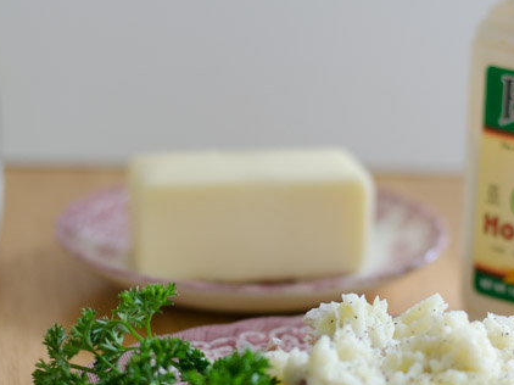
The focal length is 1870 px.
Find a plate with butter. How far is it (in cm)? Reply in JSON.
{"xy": [252, 229], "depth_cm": 78.1}
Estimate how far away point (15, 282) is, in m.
0.80
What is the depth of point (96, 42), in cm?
97.5
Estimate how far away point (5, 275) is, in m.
0.81
